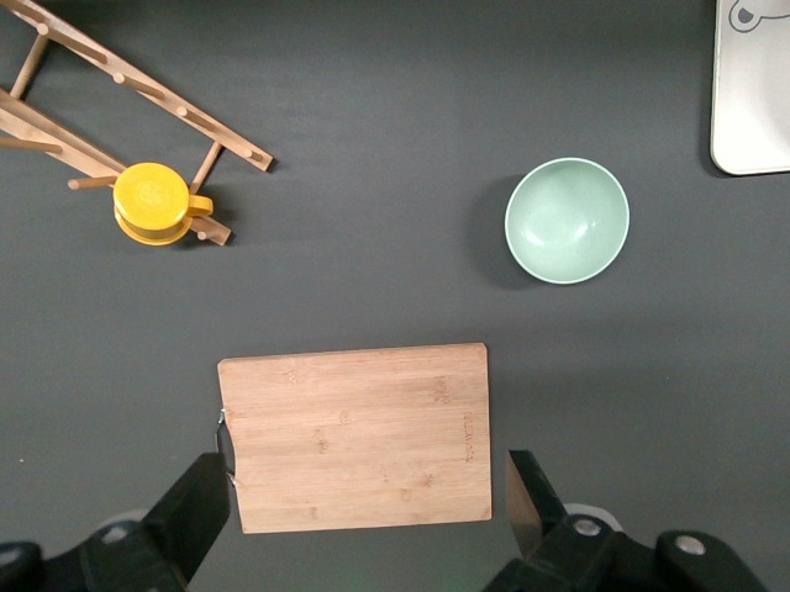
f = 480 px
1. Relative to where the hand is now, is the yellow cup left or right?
left
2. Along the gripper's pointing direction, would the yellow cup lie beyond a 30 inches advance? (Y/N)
N
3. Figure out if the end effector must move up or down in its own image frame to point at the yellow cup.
up
